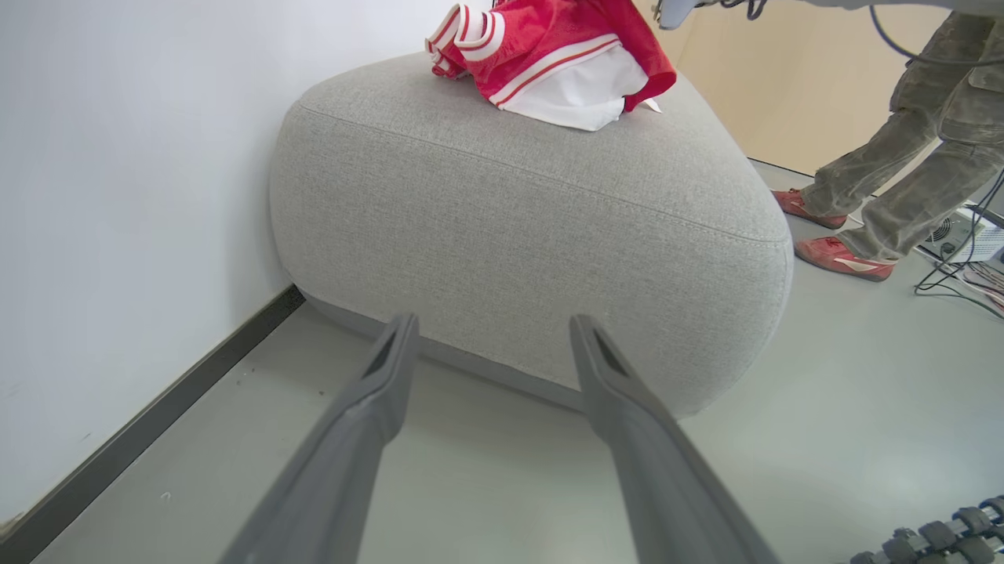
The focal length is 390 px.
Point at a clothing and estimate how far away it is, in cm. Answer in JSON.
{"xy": [562, 57], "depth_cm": 35.4}
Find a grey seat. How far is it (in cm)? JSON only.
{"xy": [489, 220], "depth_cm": 35.6}
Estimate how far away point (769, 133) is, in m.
1.714
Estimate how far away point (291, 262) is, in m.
0.466
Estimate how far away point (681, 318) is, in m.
0.353
